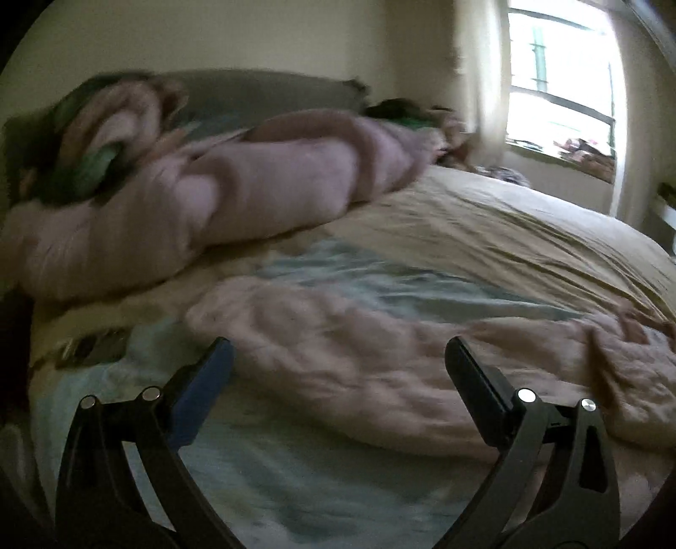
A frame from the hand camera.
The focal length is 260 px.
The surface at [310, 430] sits 195 mm from the camera.
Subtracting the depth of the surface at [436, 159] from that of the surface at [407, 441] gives -1362 mm.
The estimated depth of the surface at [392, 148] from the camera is 723 mm.
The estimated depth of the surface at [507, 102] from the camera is 1535 mm.
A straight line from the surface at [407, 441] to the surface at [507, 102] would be 2507 mm long.
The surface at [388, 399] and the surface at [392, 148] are 722 mm apart.
